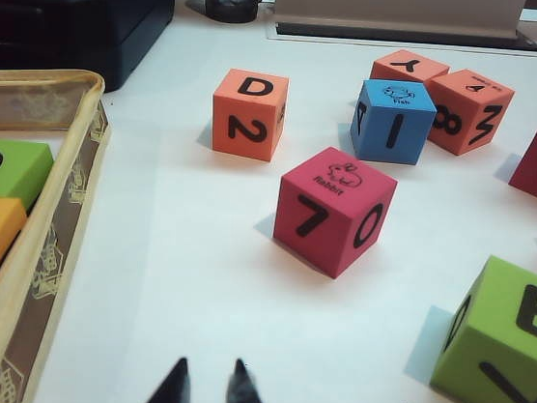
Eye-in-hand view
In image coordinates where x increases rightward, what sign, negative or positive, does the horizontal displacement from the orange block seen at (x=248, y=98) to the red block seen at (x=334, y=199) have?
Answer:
positive
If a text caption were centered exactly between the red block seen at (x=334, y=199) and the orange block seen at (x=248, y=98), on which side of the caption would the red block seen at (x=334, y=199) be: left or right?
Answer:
right
